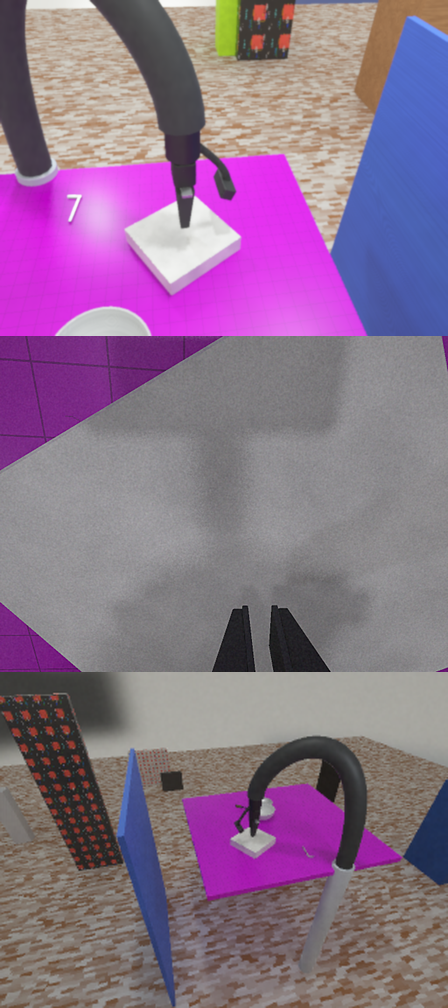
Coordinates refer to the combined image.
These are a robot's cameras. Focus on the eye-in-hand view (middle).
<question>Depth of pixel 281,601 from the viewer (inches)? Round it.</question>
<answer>Roughly 4 in from the viewpoint.</answer>
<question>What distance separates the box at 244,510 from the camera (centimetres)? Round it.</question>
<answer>It's about 9 cm away.</answer>
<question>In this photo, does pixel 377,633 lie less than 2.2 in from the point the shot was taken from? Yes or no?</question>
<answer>no</answer>
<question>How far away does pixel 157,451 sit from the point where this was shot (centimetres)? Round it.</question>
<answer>I'd say 8 cm.</answer>
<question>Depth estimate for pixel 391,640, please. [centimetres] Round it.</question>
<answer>Pixel 391,640 sits about 12 cm away.</answer>
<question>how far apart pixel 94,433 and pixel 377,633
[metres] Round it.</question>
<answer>It comes to 0.13 m.</answer>
